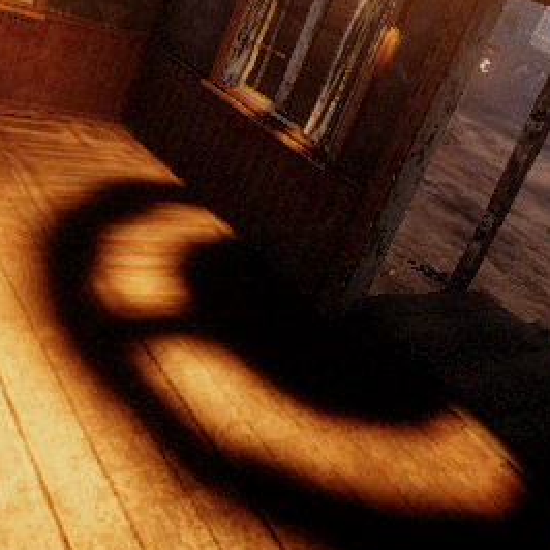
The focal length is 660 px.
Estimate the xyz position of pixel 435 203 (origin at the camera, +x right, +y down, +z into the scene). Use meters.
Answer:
(2.98, -1.42, 12.52)

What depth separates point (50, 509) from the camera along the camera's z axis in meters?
2.35

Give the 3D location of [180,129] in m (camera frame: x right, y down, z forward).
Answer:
(-0.81, -1.26, 5.49)

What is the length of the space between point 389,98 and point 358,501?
7.32ft

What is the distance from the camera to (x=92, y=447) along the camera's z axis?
104 inches

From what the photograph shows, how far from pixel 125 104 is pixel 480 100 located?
30.2 metres

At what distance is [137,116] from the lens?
19.7ft

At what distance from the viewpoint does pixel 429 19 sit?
12.2 feet

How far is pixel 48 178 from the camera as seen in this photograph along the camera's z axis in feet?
14.4

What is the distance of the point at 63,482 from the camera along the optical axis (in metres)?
2.45

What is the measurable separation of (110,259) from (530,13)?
47.9 metres

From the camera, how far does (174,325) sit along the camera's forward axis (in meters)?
3.51

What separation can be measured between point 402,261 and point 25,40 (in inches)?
217

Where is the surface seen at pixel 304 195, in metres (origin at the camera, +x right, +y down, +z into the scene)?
(0.19, -0.56, 4.44)

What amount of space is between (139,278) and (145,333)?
0.47 metres

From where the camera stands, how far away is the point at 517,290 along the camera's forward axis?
9.62 m

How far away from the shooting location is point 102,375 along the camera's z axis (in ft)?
9.85

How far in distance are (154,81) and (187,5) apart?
76 centimetres
